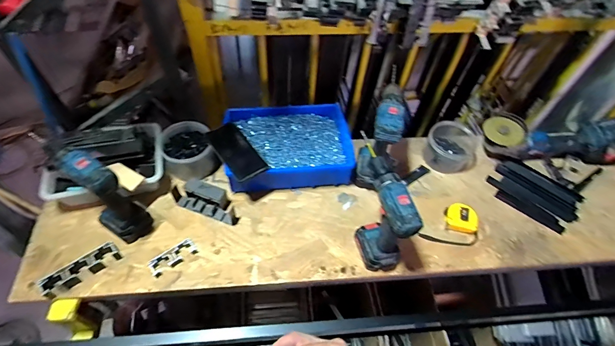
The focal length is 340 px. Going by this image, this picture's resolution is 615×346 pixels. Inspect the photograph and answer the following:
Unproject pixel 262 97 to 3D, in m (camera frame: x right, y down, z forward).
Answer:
(-0.138, -0.231, 1.046)

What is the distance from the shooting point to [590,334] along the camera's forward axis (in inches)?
42.28

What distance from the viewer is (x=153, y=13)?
0.605 metres

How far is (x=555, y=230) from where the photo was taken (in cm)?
80.7

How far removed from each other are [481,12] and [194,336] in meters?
0.968

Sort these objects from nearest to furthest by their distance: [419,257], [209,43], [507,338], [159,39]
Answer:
[159,39] < [419,257] < [209,43] < [507,338]

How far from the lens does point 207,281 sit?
68.6cm

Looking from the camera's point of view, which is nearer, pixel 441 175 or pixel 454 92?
pixel 441 175

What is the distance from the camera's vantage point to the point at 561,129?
40.41 inches

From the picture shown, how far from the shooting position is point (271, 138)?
831mm

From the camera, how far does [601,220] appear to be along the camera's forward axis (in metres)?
0.829

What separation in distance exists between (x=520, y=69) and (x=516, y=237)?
1744 millimetres

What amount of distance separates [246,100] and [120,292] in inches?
24.24

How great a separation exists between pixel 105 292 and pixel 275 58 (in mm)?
697

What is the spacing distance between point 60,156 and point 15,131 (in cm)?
173.9

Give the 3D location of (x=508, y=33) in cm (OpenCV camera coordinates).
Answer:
(51.4, -35.7, 87.4)

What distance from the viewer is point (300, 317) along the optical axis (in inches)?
48.38

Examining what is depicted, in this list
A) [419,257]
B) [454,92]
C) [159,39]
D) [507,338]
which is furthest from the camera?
[454,92]

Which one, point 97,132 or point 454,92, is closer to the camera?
point 97,132

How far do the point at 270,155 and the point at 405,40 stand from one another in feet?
1.454

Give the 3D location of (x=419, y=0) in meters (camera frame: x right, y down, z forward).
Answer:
(0.261, -0.400, 0.794)

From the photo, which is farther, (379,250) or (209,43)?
(209,43)

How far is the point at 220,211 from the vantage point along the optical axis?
769 mm
